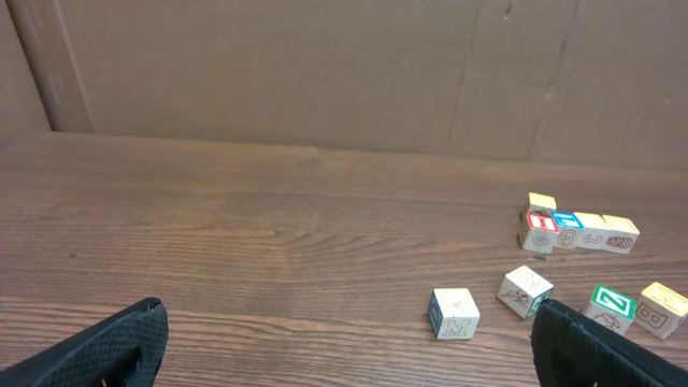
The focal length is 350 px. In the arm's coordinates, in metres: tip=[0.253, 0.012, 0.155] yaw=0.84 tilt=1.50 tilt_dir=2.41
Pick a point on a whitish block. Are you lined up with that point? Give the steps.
Whitish block: at (453, 310)
Where the gripper would land if lowered straight down: below the image
Gap right in the image: about 0.096 m
Gap up in the image: about 0.129 m
Image right, in the arm's axes = (cos(yaw), sin(yaw)) = (cos(0.84), sin(0.84)) = (0.667, 0.745)
Image up, in the arm's axes = (-sin(yaw), cos(yaw)) = (-0.745, 0.667)
Move = gap right * image right + gap up * image up = 0.096 * (0.667, 0.745) + 0.129 * (-0.745, 0.667) = (-0.032, 0.158) m
Goal = tip + move = (0.253, 0.012) + (-0.032, 0.158) = (0.221, 0.170) m
Length of the move = sqrt((-0.032)^2 + 0.158^2) = 0.161 m
Lined up (within 0.02 m)? 0.161 >= 0.02, so no
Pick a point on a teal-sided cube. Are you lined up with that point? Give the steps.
Teal-sided cube: at (610, 307)
Where the gripper would land if lowered straight down: below the image
Gap right in the image: about 0.230 m
Gap up in the image: about 0.136 m
Image right, in the arm's axes = (cos(yaw), sin(yaw)) = (cos(0.84), sin(0.84)) = (0.667, 0.745)
Image up, in the arm's axes = (-sin(yaw), cos(yaw)) = (-0.745, 0.667)
Move = gap right * image right + gap up * image up = 0.230 * (0.667, 0.745) + 0.136 * (-0.745, 0.667) = (0.052, 0.262) m
Goal = tip + move = (0.253, 0.012) + (0.052, 0.262) = (0.305, 0.274) m
Length of the move = sqrt(0.052^2 + 0.262^2) = 0.267 m
Lined up (within 0.02 m)? 0.267 >= 0.02, so no
